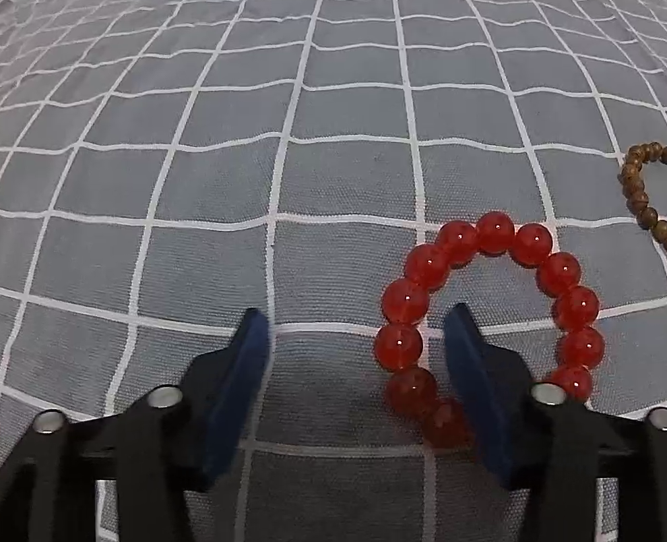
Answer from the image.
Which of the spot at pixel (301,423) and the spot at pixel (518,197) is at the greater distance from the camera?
the spot at pixel (518,197)
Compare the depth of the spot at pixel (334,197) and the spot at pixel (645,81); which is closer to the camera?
the spot at pixel (334,197)
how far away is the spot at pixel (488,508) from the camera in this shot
roughly 3.7 inches
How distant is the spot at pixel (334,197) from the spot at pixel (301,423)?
roughly 2.9 inches
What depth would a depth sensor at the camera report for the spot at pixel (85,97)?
roughly 7.1 inches
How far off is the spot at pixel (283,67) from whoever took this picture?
roughly 7.1 inches
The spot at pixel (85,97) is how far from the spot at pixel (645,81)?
roughly 12.6 inches
